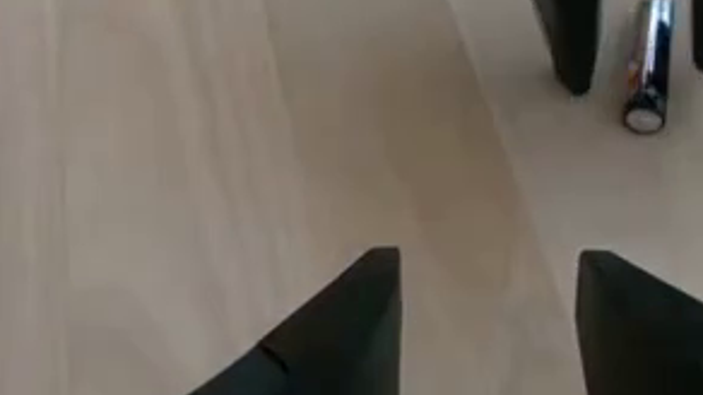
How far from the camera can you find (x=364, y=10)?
194 mm

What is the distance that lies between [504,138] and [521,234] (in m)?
0.025

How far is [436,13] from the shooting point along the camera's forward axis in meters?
0.196

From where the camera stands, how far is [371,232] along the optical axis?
0.162 meters

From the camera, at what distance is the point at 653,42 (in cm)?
19.1

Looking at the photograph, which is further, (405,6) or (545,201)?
(405,6)

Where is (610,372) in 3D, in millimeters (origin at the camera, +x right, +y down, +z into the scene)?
(31, 21, 92)

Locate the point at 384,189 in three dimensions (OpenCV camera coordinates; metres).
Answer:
(0.007, -0.002, 0.168)

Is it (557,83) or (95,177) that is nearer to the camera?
(95,177)

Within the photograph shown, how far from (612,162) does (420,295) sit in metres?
0.059

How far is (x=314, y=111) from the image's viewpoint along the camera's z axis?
0.577ft

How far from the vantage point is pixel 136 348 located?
5.72 inches

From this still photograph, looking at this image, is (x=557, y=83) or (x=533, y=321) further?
(x=557, y=83)

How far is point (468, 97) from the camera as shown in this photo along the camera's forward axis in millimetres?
183

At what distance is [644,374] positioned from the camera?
0.082 m

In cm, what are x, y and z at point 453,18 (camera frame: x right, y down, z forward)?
(2.6, -4.6, 19.6)

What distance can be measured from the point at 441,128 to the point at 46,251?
0.085 m

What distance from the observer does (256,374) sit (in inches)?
2.77

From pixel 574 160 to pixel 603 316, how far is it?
0.089 meters

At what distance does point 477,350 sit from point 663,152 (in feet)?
0.233

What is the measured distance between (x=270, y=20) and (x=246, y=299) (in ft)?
0.236
